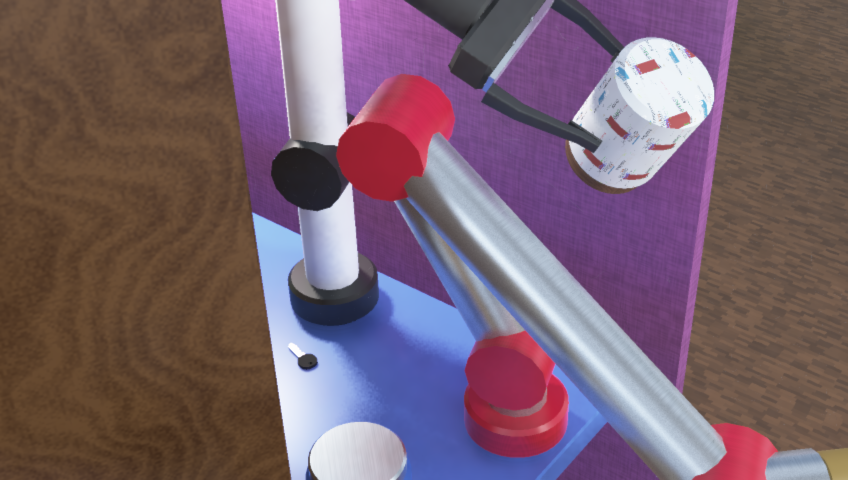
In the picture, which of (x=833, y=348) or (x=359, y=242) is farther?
(x=833, y=348)

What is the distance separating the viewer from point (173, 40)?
613mm

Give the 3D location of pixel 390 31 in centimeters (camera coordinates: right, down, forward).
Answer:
(-3.6, -22.1, 121.4)

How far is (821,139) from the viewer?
287.6 centimetres

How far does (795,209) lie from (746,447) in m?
1.915

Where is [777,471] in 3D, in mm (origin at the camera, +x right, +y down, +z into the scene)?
(256, 168, 830)

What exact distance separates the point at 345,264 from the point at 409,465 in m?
0.312

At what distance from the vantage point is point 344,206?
1129 millimetres

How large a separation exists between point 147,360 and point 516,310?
289 mm

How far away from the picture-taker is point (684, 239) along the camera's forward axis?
3.614 ft

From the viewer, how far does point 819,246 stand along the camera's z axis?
2.521 m

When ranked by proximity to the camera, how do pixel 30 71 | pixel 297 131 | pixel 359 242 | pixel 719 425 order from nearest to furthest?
pixel 30 71
pixel 719 425
pixel 297 131
pixel 359 242

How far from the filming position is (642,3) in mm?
1001

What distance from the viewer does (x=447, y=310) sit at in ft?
3.946

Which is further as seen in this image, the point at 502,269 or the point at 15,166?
the point at 502,269

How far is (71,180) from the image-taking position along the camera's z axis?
631 millimetres

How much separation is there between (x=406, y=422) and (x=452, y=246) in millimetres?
247
